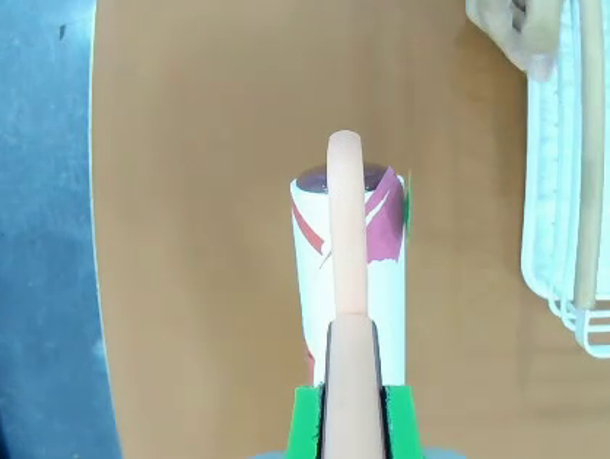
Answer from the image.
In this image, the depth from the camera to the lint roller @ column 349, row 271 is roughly 16 centimetres.
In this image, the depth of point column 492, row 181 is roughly 41 centimetres.
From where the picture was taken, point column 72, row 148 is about 128 centimetres away.
